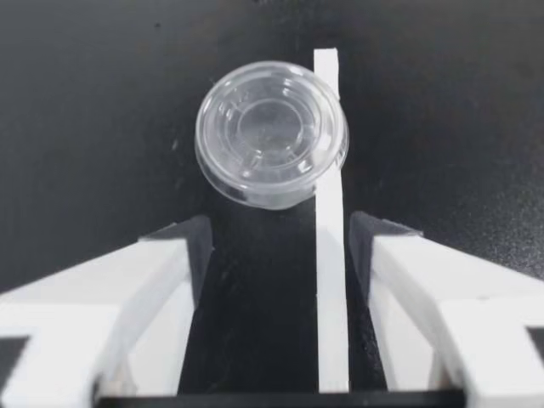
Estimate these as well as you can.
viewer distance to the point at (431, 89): 19.1 cm
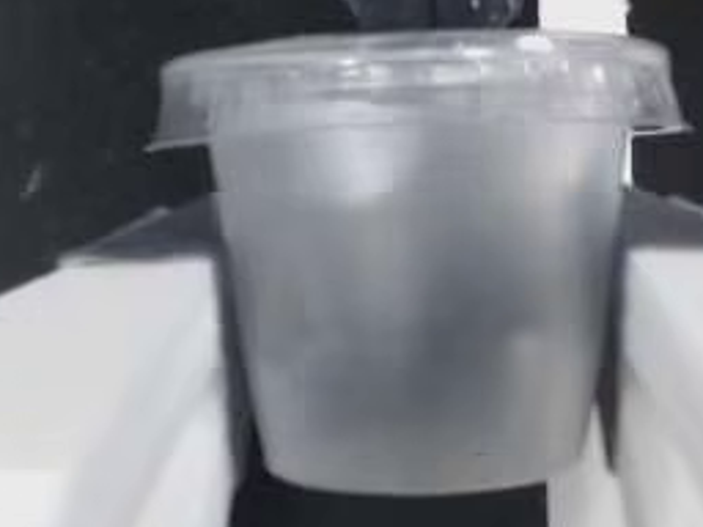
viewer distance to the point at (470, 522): 15.4 cm
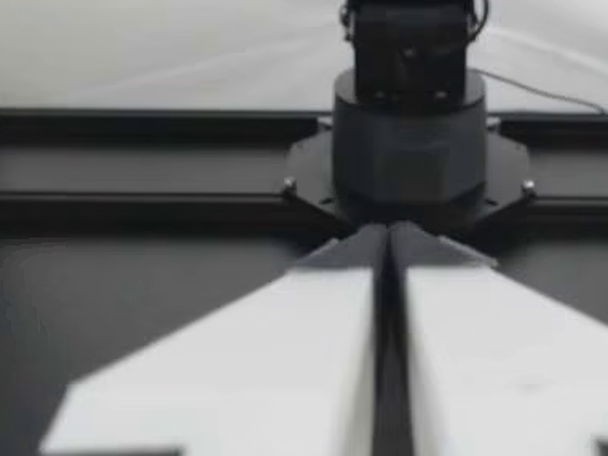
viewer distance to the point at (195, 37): 108.2 cm
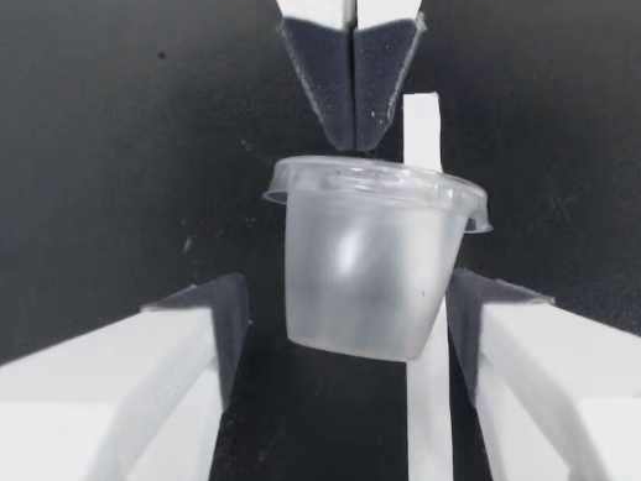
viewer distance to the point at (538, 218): 17.1 cm
